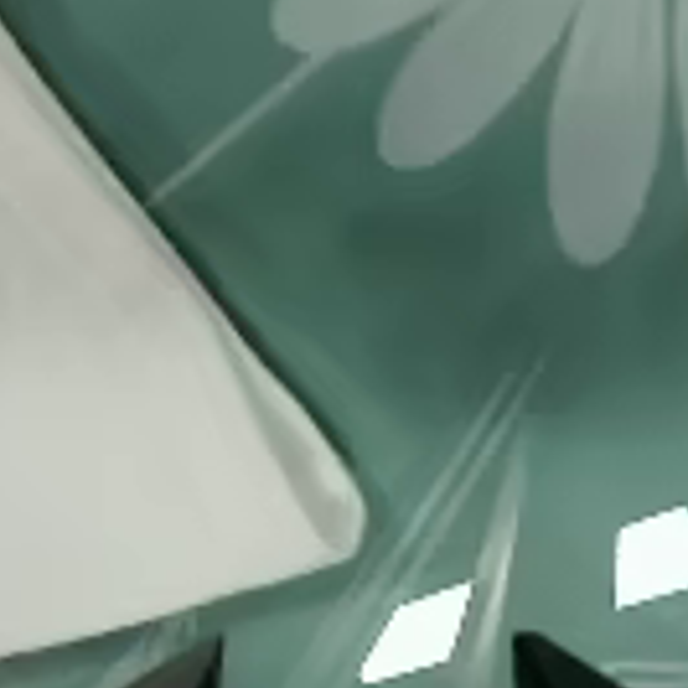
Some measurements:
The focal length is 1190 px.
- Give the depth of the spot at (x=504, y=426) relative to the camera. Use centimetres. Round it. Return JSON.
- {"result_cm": 20}
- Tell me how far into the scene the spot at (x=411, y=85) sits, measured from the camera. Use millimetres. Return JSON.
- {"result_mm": 173}
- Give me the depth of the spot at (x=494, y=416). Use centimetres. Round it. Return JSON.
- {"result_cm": 20}
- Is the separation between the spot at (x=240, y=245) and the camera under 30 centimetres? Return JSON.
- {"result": true}
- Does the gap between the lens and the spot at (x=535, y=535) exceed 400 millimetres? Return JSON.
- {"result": false}
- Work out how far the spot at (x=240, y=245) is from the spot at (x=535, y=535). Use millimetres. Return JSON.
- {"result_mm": 74}
